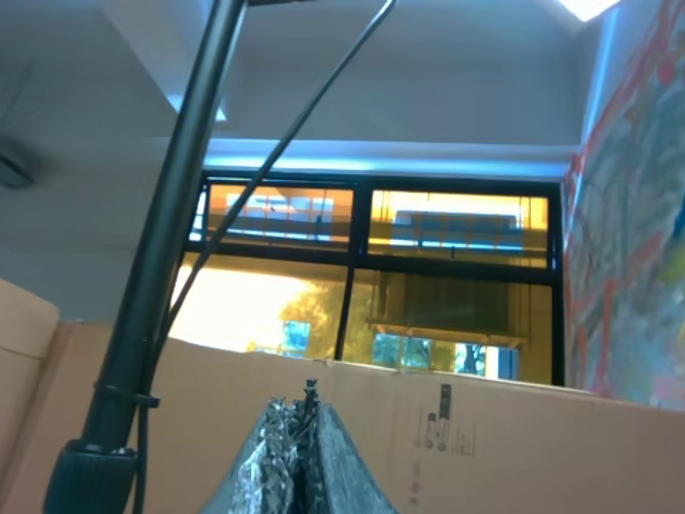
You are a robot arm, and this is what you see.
Range to the surface at (344, 303)?

Approximately 299 centimeters

Range to the surface at (50, 397)?

Approximately 107 centimeters

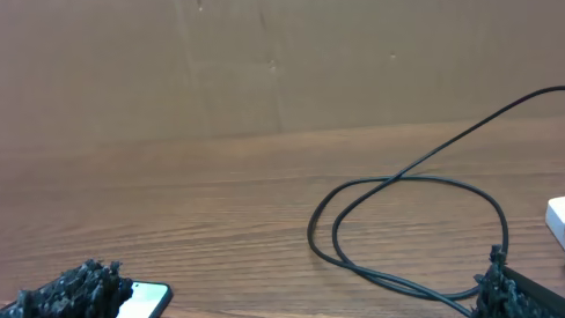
Range to the surface at (290, 15)?

Approximately 56 centimeters

Range to the surface at (140, 115)?

Approximately 71 centimeters

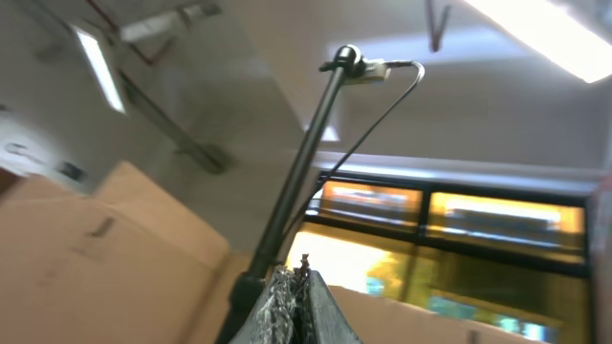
Range to the surface at (457, 115)?

Approximately 278 centimeters

Range to the surface at (259, 142)?

Approximately 378 centimeters

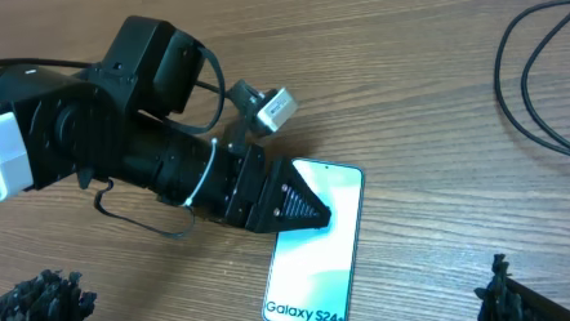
Range to the surface at (329, 200)?

Approximately 42 centimeters

Range to the surface at (564, 218)?

Approximately 35 centimeters

